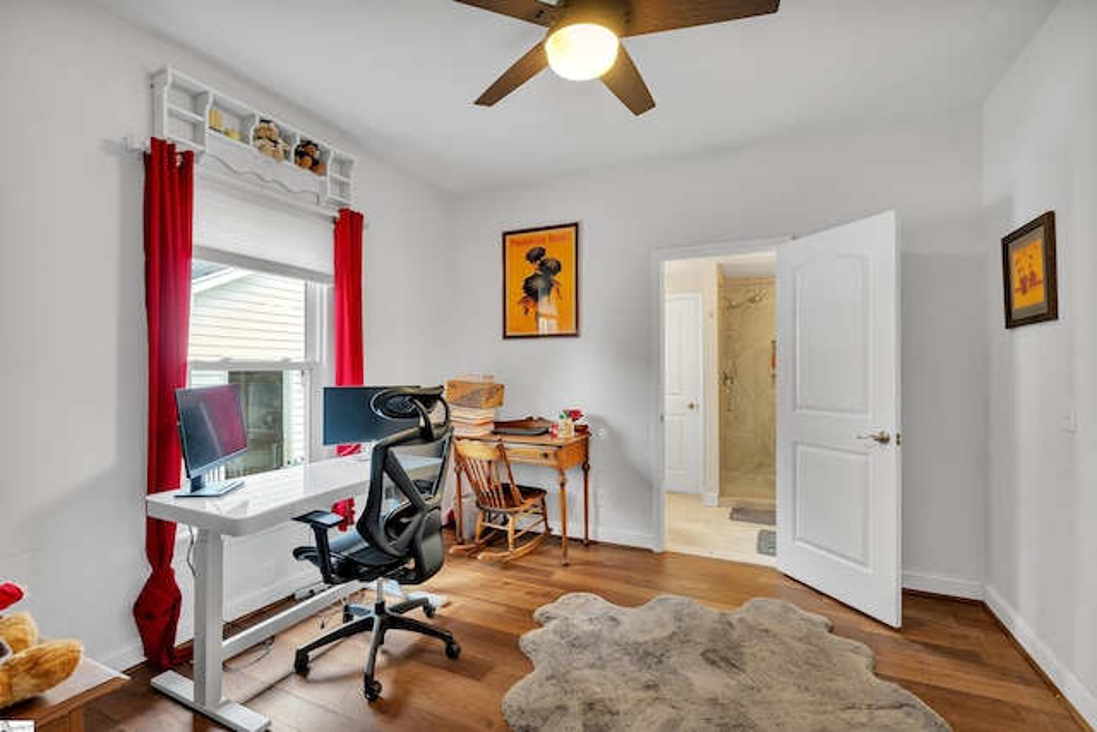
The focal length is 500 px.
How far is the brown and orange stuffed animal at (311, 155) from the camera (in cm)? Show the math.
Edges: (310, 140), (311, 172)
Actual size ≈ 18.6 cm
Size in pixels = √((311 - 310)² + (172 - 140)²) = 32 px
Distance from the camera = focal length × actual size / size in pixels = 500 × 18.6 / 32 = 290.6 cm
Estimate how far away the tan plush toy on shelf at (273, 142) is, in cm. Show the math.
Edges: (270, 120), (270, 157)
Actual size ≈ 19.6 cm
Size in pixels = 157 - 120 = 37 px
Distance from the camera = focal length × actual size / size in pixels = 500 × 19.6 / 37 = 264.9 cm
